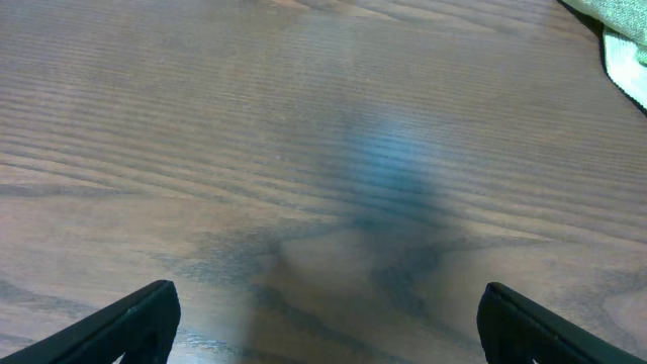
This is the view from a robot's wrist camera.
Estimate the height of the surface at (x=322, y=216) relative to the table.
It's 0.0 inches up.
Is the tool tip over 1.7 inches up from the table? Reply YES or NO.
YES
